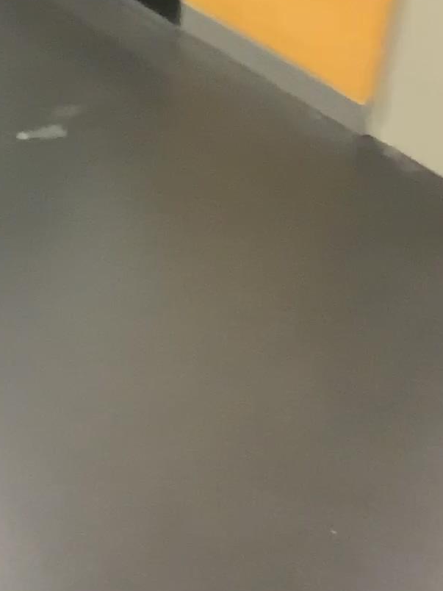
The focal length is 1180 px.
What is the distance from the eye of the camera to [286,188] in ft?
7.78

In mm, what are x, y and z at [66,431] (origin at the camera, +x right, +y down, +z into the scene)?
(-235, 204, 1827)

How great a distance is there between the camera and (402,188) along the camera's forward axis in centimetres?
241

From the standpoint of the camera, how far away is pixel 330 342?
203cm

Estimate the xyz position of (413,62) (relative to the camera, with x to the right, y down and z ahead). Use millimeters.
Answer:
(399, -482, 2407)

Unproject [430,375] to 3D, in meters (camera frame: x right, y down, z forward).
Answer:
(0.35, 0.13, 1.99)

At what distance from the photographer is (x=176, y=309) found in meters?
2.06

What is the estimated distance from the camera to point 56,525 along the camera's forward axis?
169 centimetres

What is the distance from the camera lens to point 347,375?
1.98 m

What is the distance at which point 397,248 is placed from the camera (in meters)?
2.25

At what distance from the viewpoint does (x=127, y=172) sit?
2.36 meters

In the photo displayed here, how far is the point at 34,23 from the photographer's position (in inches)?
110
